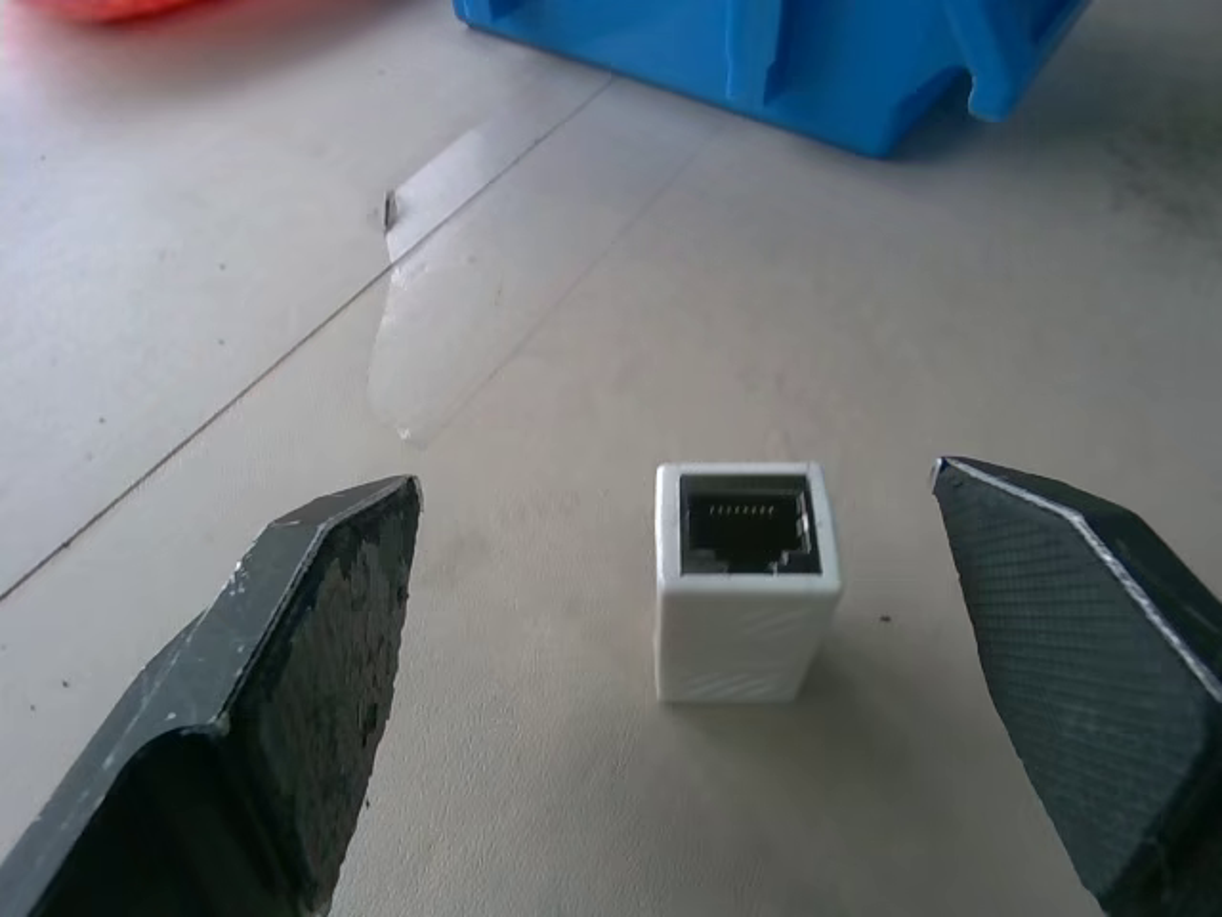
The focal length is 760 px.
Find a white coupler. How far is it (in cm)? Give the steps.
Pixel: (745, 579)
Opposite edges: (657, 583), (841, 583)
Span in pixels = 841 - 657 = 184 px
Real span ≈ 2.0 cm
Distance = focal length * real span / span in pixels = 760 * 2.0 / 184 = 8.3 cm
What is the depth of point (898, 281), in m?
0.159
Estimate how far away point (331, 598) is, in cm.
6.9
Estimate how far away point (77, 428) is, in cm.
14.5
